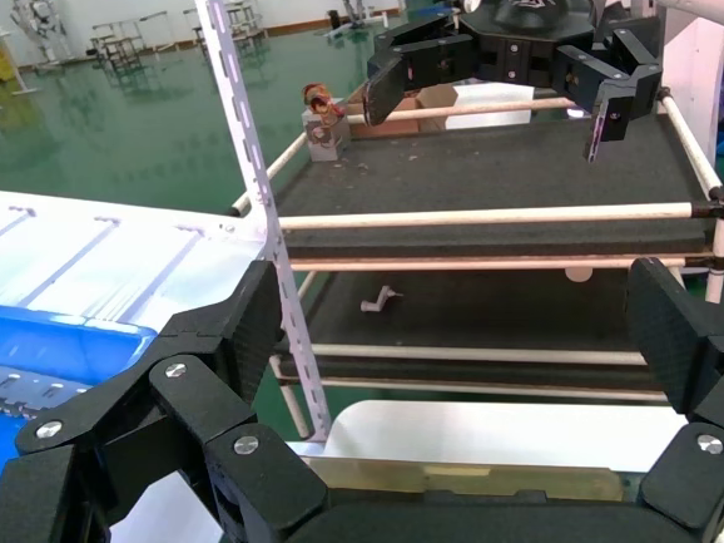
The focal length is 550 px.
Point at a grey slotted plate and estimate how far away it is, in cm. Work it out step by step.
Pixel: (6, 388)
Opposite edges: (15, 417), (24, 370)
Span in pixels = sqrt((24 - 15)^2 + (417 - 370)^2) = 48 px
Actual span ≈ 3.9 cm
Depth = focal length * actual span / span in pixels = 550 * 3.9 / 48 = 44.7 cm
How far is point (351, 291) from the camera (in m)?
1.68
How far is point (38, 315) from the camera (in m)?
0.44
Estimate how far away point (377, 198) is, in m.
1.38
